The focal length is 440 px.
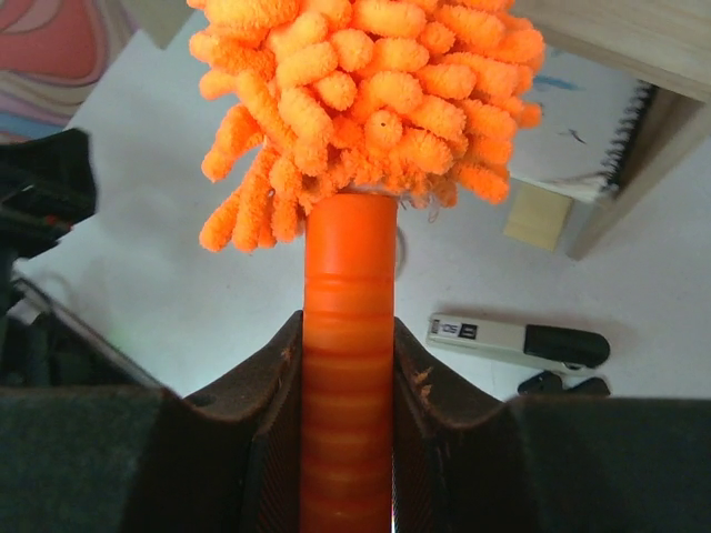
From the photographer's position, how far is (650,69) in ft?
0.65

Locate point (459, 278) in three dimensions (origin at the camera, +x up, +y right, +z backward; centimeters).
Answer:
(-0.7, 10.4, -43.6)

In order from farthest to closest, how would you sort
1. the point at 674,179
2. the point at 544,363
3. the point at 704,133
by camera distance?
the point at 674,179 → the point at 544,363 → the point at 704,133

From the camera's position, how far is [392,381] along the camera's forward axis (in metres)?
0.11

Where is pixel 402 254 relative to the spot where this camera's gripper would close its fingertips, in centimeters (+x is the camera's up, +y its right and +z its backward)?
(3.4, 5.1, -30.3)

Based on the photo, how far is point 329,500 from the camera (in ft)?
0.34

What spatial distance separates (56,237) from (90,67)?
431 millimetres

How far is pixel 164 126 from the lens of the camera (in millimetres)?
553

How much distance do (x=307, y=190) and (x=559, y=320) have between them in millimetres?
371

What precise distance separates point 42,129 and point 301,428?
0.71m

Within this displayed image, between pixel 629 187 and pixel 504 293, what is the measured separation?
16.7 centimetres

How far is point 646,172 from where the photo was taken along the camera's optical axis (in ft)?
0.84

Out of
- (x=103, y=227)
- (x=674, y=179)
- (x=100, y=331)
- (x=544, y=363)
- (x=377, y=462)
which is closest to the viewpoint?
(x=377, y=462)

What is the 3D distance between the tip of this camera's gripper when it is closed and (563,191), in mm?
220

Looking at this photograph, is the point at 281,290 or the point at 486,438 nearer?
the point at 486,438

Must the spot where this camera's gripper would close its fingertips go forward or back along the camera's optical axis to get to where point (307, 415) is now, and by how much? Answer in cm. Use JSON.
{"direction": "back", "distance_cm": 4.2}

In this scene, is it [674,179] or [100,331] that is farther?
[100,331]

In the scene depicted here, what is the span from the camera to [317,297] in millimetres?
109

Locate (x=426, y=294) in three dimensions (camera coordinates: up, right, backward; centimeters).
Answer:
(-2.3, 7.1, -43.8)

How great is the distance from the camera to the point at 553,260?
0.42m

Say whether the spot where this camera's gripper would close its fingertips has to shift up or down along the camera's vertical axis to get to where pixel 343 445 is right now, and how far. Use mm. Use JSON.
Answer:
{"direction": "down", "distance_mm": 24}

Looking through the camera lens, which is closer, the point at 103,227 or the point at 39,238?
the point at 39,238

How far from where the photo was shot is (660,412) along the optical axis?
0.111ft

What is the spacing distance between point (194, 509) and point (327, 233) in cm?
7.1

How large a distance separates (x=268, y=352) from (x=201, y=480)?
5.7cm

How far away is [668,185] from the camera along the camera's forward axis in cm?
42.2

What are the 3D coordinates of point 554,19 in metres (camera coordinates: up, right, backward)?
(0.121, 0.096, -0.209)
